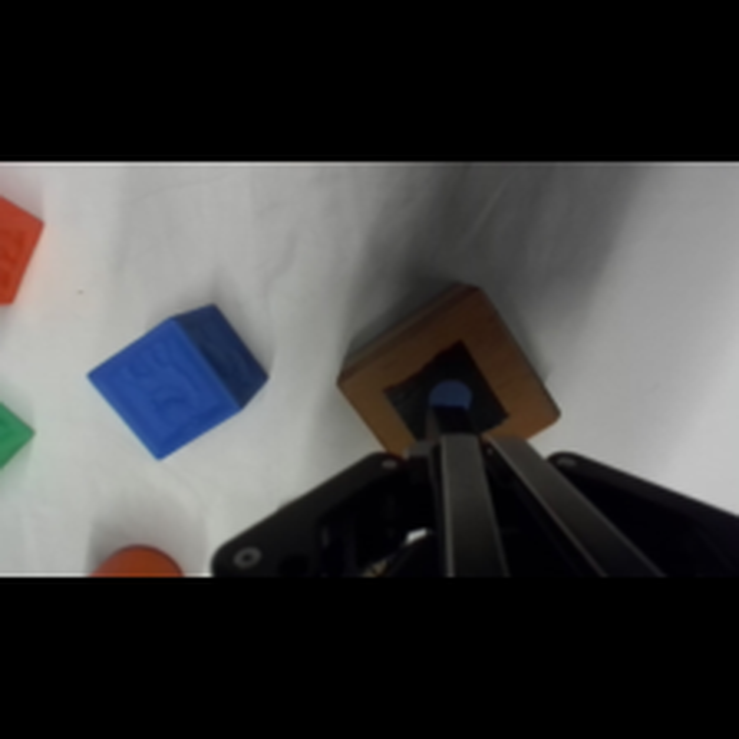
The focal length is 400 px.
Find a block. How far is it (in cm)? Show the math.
Pixel: (192, 374)
Endpoints: (150, 336), (211, 426)
Apparent size = sqrt((211 - 150)**2 + (426 - 336)**2) = 109 px
Real size ~ 5.3 cm
Distance from the camera = focal length * real size / apparent size = 400 * 5.3 / 109 = 19.4 cm
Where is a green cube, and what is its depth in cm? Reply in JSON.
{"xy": [14, 433], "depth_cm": 25.0}
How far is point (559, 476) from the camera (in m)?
0.097
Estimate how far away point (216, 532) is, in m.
0.278
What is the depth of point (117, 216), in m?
0.226
